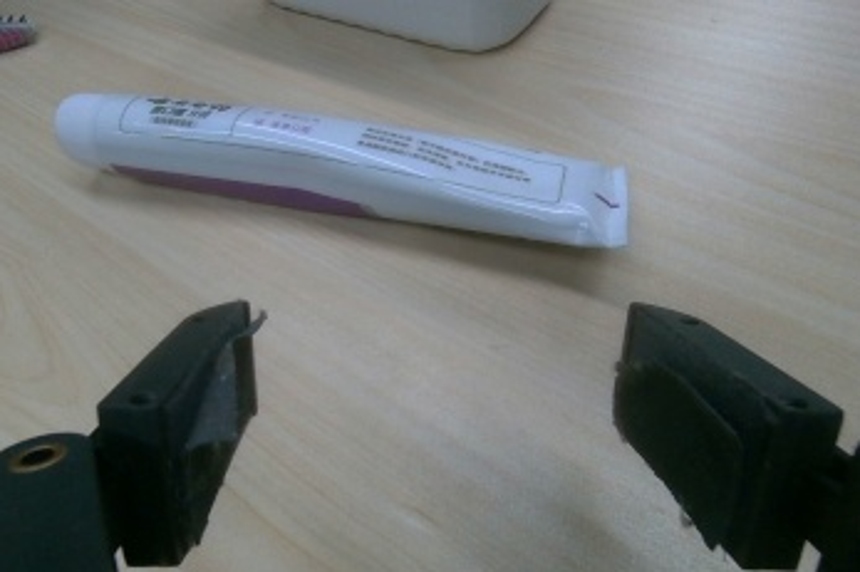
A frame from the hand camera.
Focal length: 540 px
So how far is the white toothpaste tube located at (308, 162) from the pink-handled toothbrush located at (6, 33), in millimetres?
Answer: 231 mm.
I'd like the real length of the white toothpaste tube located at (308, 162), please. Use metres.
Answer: 0.197 m.
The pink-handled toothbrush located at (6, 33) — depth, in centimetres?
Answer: 28.2 cm.
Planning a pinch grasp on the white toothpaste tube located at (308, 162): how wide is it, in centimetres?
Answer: 2.8 cm.
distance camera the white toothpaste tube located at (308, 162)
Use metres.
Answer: 0.168 m.
